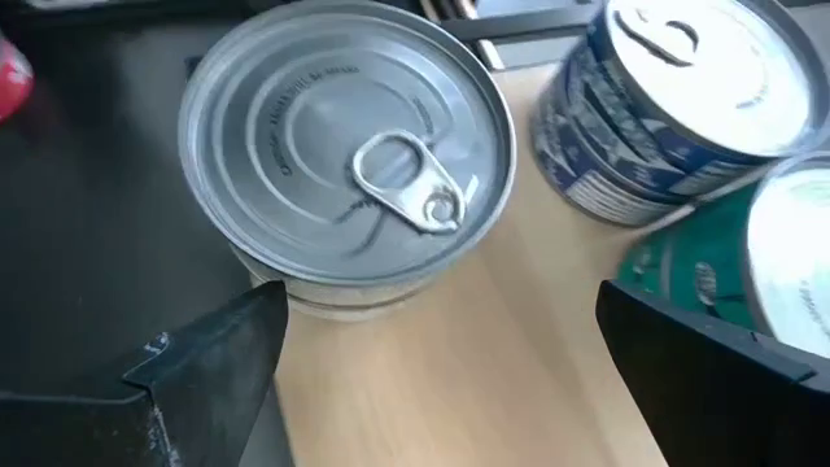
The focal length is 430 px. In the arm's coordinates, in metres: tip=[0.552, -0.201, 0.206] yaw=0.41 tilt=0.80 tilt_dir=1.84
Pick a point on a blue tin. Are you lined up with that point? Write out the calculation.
Blue tin: pixel (675, 105)
Where the gripper would land, going straight down: (422, 340)
Gap right in the image ≈ 0.071 m
Gap up in the image ≈ 0.062 m
Image right, in the arm's axes = (cos(yaw), sin(yaw)) = (cos(0.41), sin(0.41)) = (0.917, 0.399)
Image up, in the arm's axes = (-sin(yaw), cos(yaw)) = (-0.399, 0.917)
Move = gap right × image right + gap up × image up = 0.071 × (0.917, 0.399) + 0.062 × (-0.399, 0.917) = (0.040, 0.085) m
New position = tip + move = (0.552, -0.201) + (0.040, 0.085) = (0.592, -0.116) m
Distance to move = √(0.040² + 0.085²) = 0.094 m
Lined up (within 0.02 m)? 0.094 ≥ 0.02, so no
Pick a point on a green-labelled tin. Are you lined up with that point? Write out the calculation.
Green-labelled tin: pixel (765, 260)
Where the gripper would land, going straight down: (422, 340)
Gap right in the image ≈ 0.088 m
Gap up in the image ≈ 0.013 m
Image right, in the arm's axes = (cos(yaw), sin(yaw)) = (cos(0.41), sin(0.41)) = (0.917, 0.399)
Image up, in the arm's axes = (-sin(yaw), cos(yaw)) = (-0.399, 0.917)
Move = gap right × image right + gap up × image up = 0.088 × (0.917, 0.399) + 0.013 × (-0.399, 0.917) = (0.076, 0.047) m
New position = tip + move = (0.552, -0.201) + (0.076, 0.047) = (0.628, -0.154) m
Distance to move = √(0.076² + 0.047²) = 0.089 m
Lined up (within 0.02 m)? 0.089 ≥ 0.02, so no
